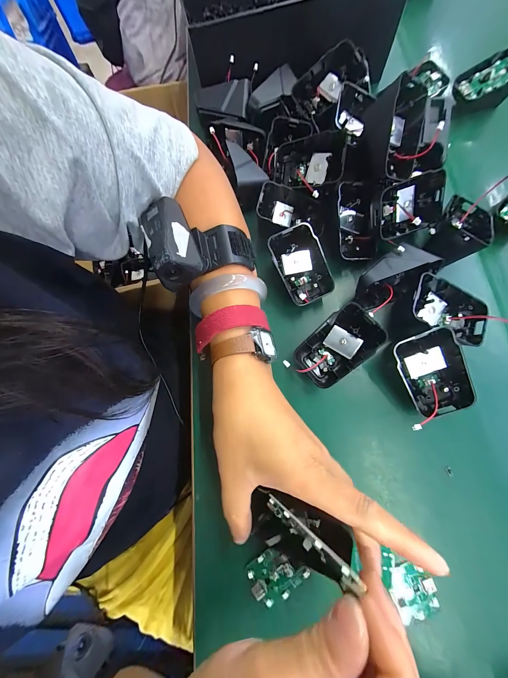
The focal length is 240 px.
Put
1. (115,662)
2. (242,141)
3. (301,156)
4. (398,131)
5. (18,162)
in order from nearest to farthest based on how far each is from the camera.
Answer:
(18,162) → (115,662) → (398,131) → (301,156) → (242,141)

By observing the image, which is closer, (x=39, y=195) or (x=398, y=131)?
(x=39, y=195)

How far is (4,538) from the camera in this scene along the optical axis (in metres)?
0.142

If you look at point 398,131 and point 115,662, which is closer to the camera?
point 115,662

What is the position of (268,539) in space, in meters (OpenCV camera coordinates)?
(0.010, 0.140, 0.170)

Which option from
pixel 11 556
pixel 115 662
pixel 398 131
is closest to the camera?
pixel 11 556

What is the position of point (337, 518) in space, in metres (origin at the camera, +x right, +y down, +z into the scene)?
(0.046, 0.098, 0.134)

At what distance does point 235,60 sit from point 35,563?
46.9 cm

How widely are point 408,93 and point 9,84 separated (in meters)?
0.262

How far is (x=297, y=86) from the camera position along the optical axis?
0.848 feet

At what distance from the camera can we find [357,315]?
0.665 feet

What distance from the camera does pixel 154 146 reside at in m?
0.175

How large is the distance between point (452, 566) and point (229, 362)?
233 millimetres

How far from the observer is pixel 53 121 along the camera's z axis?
4.71 inches

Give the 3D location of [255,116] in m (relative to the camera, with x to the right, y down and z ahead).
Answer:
(0.002, -0.255, 0.278)

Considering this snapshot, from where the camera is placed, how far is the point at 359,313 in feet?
0.660

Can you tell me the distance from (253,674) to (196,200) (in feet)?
0.956

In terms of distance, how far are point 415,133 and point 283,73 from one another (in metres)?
0.175

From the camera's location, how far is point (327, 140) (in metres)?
0.229

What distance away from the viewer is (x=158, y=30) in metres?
0.527

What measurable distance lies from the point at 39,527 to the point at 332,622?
179mm

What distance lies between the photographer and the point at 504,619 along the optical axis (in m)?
0.171
